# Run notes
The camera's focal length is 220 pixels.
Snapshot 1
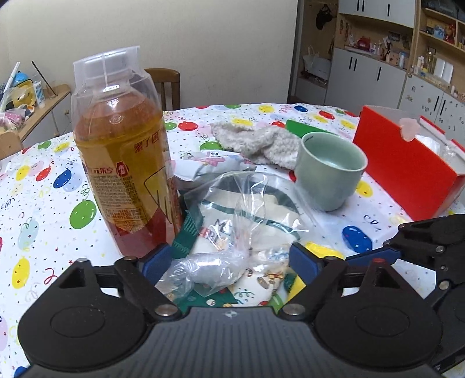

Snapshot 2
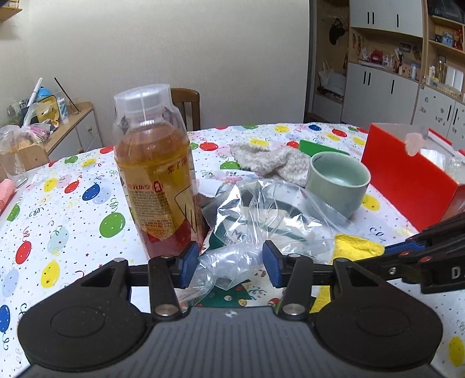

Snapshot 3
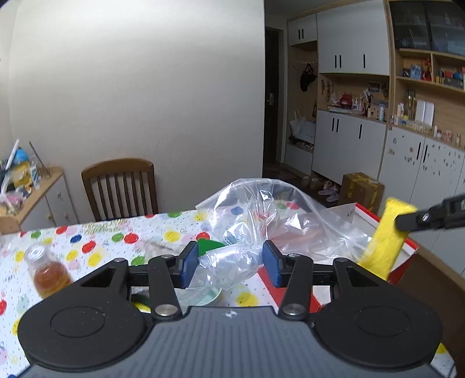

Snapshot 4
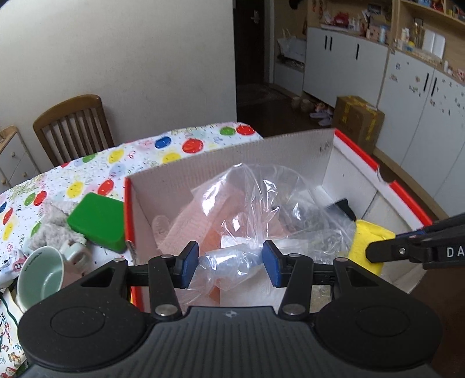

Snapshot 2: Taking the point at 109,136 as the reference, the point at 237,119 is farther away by 7 inches.
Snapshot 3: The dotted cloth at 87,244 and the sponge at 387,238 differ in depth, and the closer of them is the sponge.
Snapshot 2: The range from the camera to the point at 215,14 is 32 inches.
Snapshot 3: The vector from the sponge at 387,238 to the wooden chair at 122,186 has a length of 49 inches.
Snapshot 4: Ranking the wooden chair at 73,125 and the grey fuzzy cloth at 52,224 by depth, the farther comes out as the wooden chair.
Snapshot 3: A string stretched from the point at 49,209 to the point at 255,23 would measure 60 inches.
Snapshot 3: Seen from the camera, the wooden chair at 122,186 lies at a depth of 45 inches.
